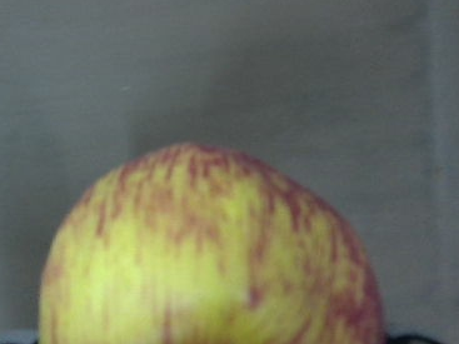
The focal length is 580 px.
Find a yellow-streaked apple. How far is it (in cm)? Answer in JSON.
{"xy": [204, 280], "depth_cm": 10.0}
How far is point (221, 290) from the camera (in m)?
0.099
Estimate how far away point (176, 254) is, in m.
0.103
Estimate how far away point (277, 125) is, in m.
0.212
